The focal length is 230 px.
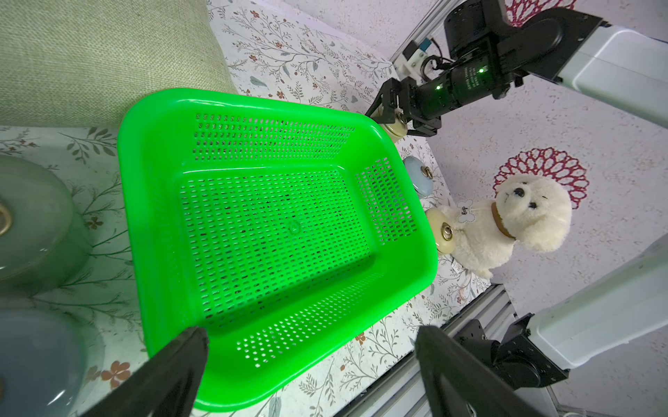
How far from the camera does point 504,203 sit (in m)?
0.455

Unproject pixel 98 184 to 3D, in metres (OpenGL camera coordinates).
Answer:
(-0.227, 0.021, -0.239)

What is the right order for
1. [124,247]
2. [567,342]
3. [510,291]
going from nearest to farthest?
[124,247], [567,342], [510,291]

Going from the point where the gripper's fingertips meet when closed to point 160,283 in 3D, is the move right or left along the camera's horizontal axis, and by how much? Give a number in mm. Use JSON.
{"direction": "left", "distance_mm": 117}

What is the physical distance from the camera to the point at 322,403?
0.934 ft

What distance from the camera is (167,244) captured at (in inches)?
8.69

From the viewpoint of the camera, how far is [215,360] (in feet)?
0.681

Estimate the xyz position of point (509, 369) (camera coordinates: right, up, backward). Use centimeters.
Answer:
(29.0, -23.4, -35.6)

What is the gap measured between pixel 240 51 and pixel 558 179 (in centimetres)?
72.0

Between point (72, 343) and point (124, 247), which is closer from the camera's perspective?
point (72, 343)

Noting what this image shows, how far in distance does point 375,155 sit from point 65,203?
0.366 meters

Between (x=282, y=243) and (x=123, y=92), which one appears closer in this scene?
(x=123, y=92)

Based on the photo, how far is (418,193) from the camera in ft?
1.425

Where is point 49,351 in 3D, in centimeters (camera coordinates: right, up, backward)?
(-15.7, -7.9, -13.5)

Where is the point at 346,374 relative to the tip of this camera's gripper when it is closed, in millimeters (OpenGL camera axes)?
(35, -161, -218)

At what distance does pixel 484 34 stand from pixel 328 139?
244mm

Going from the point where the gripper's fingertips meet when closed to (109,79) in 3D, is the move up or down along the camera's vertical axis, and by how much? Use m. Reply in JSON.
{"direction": "up", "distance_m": 0.150}

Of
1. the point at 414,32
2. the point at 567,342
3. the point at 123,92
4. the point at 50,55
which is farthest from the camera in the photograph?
the point at 414,32

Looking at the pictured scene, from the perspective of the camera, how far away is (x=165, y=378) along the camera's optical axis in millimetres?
70

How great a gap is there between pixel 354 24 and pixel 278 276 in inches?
26.70

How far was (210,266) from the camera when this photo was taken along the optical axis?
0.875 feet

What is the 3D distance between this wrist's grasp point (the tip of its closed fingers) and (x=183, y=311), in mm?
181

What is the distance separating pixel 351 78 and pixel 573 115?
0.494 metres

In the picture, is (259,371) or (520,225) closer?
(259,371)

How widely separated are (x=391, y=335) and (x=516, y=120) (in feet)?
1.934

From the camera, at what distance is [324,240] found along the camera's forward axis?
363 mm

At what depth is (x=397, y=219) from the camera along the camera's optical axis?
38.1 centimetres
